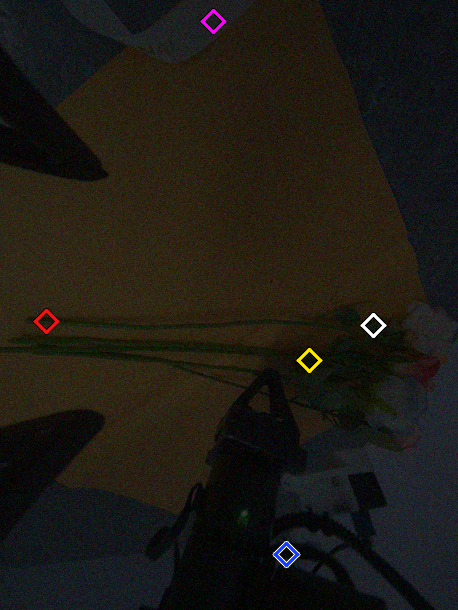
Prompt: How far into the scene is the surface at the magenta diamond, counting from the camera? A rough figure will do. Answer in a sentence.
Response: That's 0.17 m.

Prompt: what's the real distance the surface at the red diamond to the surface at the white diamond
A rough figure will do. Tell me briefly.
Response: 0.38 m or so.

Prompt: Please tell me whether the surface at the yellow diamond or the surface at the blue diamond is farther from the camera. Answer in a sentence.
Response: The surface at the yellow diamond is the farther one.

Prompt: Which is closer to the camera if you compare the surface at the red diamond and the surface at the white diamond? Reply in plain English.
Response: The surface at the red diamond, by the look of it.

